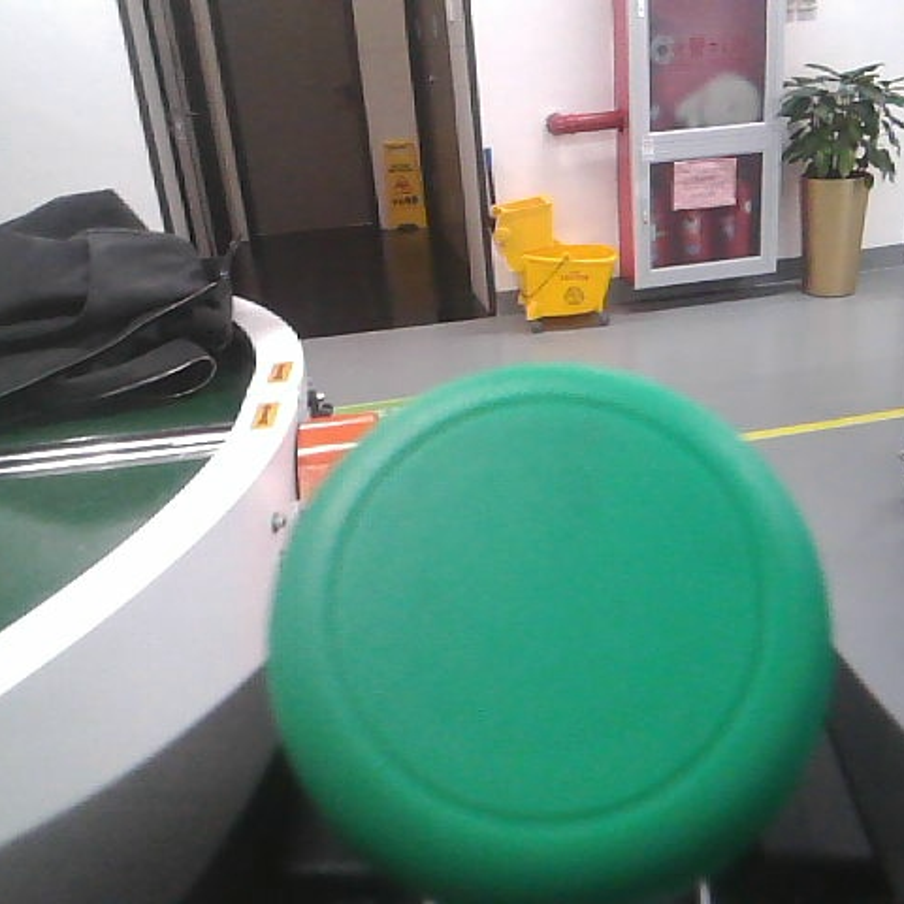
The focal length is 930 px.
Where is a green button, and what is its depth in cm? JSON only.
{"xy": [548, 631], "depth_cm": 7.0}
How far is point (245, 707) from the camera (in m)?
0.09
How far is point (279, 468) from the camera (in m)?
0.92
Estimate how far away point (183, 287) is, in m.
1.18
